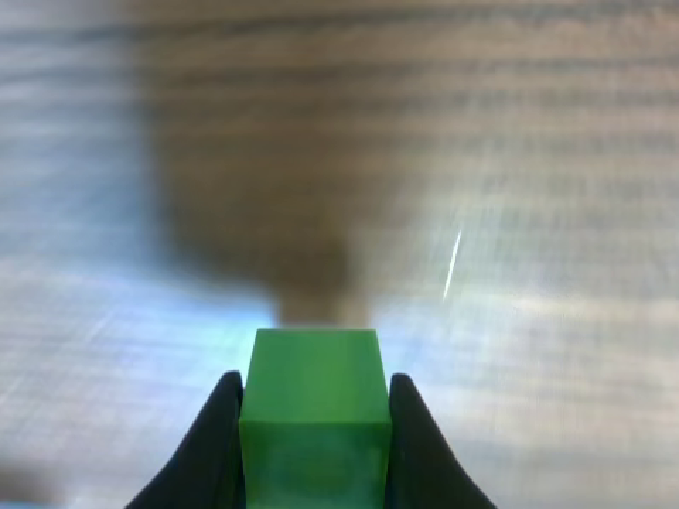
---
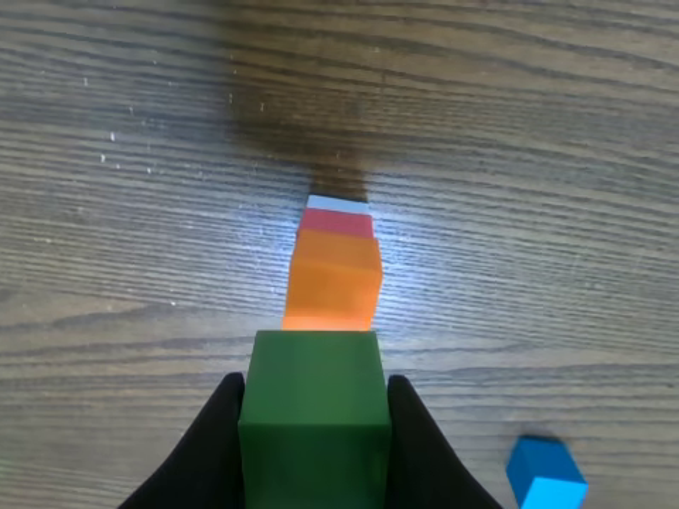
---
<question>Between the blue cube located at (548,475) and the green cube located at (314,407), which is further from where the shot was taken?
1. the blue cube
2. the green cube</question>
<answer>1</answer>
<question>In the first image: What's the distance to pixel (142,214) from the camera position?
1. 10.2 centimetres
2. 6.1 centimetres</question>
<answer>1</answer>
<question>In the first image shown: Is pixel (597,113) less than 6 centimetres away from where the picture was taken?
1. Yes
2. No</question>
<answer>2</answer>
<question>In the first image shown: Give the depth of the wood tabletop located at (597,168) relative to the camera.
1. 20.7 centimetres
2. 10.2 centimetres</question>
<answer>2</answer>
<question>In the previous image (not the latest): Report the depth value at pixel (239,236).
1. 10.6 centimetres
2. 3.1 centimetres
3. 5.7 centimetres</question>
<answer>1</answer>
